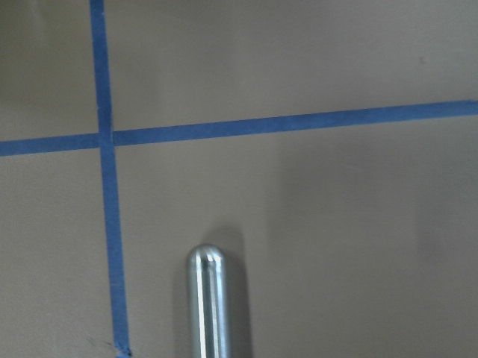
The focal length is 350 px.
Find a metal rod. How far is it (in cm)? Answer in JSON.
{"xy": [206, 262], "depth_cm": 20.2}
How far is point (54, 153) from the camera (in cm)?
22.6
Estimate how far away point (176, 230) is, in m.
0.220
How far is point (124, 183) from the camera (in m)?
0.223
